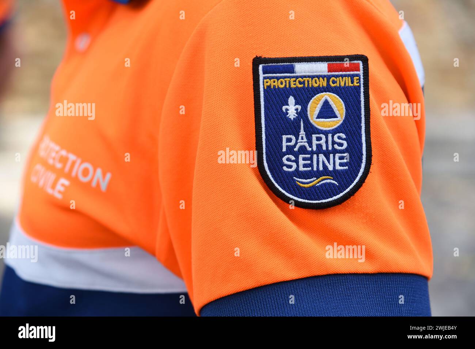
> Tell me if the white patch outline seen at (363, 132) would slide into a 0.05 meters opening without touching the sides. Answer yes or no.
no
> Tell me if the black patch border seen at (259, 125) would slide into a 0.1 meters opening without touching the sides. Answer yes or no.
yes
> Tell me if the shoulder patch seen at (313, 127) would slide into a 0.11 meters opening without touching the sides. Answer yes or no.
yes
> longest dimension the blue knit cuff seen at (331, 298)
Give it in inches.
approx. 5.9 inches
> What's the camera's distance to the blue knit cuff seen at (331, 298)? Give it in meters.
approx. 0.603 meters
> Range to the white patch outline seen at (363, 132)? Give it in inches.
approx. 24.4 inches
